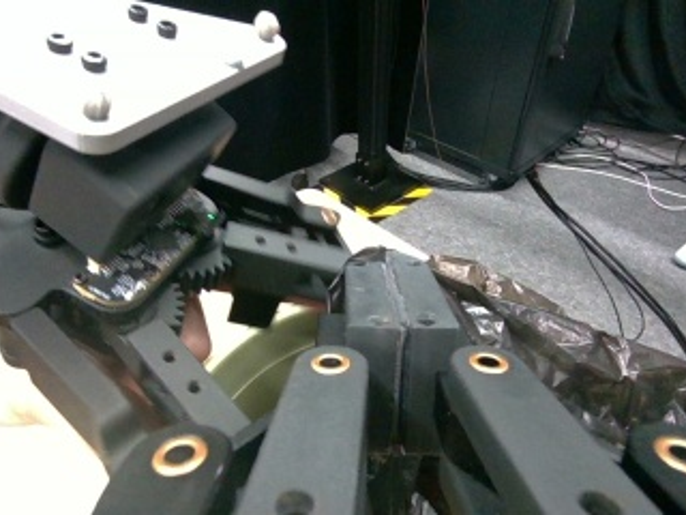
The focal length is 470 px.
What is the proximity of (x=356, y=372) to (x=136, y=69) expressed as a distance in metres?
0.067

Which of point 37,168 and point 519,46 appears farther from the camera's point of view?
point 519,46

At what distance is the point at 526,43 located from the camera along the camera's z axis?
1382 millimetres

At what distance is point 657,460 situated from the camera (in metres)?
0.065

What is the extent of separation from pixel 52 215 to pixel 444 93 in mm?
1696

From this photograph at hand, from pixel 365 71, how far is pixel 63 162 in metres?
1.579

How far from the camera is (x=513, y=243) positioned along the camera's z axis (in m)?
1.516

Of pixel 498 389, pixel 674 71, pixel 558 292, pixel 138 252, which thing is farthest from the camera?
pixel 674 71

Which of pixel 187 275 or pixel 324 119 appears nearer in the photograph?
pixel 187 275

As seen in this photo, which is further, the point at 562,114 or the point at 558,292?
the point at 562,114

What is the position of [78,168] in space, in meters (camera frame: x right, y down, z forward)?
(-0.046, -0.016, 0.081)

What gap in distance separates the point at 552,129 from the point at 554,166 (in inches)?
7.43

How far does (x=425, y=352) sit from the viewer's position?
3.81 inches

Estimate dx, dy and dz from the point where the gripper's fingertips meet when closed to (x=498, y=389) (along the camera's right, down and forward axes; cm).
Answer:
(1.8, 1.6, -3.4)

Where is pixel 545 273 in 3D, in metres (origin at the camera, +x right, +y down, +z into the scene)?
(0.615, 0.049, 1.411)

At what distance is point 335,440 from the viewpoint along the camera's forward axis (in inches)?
2.65

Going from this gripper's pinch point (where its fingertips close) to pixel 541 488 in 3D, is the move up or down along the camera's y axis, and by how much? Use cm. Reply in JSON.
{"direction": "down", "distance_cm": 2.3}

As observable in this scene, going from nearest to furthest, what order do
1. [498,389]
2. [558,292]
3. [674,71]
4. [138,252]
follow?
[498,389] → [138,252] → [558,292] → [674,71]

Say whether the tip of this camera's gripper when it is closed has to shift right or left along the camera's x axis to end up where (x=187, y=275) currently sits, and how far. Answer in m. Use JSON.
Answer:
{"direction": "left", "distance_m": 0.048}

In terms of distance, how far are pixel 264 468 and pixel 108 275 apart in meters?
0.055

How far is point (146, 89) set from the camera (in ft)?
0.262

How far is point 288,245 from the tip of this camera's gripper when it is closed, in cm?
5.8

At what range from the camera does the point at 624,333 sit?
48.86 inches

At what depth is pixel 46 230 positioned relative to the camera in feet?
0.313

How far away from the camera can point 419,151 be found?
184.7 centimetres

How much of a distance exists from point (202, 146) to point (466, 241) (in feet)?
4.896

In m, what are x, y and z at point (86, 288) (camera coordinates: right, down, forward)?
(-0.051, 0.006, 0.091)
